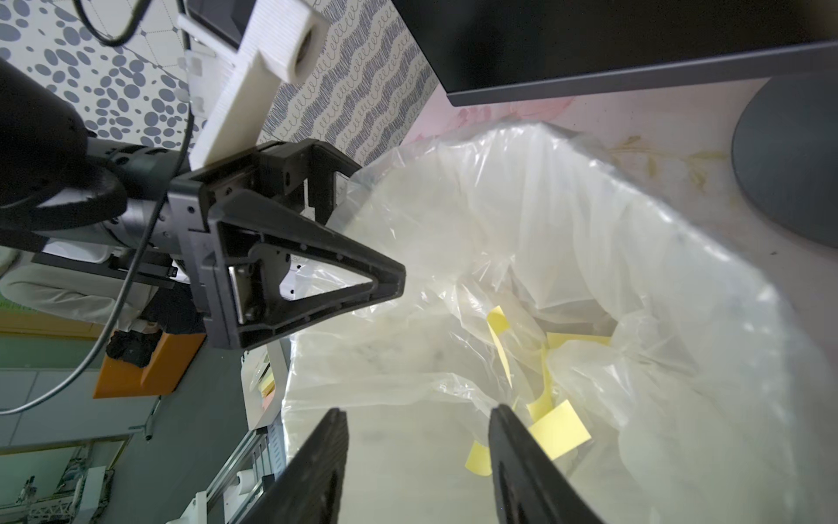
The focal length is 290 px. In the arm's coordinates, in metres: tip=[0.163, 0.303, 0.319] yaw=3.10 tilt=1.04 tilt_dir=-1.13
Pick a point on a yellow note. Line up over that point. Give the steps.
Yellow note: at (478, 463)
Spot straight below the gripper: (548, 409)
Offset right in the picture ≈ -0.051 m
Offset up in the picture ≈ -0.034 m
Picture right, in the arm's axes = (cos(yaw), sin(yaw)) = (cos(3.10), sin(3.10)) = (-0.999, 0.042)
Picture up, in the arm's axes = (-sin(yaw), cos(yaw)) = (-0.042, -0.999)
Move = offset right * picture right + offset up * picture up = -0.051 * (-0.999, 0.042) + (-0.034) * (-0.042, -0.999) = (0.052, 0.032) m
Target = tip + move = (0.163, 0.303) + (0.052, 0.032) = (0.215, 0.335) m
Length of the move = sqrt(0.052^2 + 0.032^2) = 0.061 m
Lined up before moving (within 0.02 m)? 0.061 >= 0.02, so no
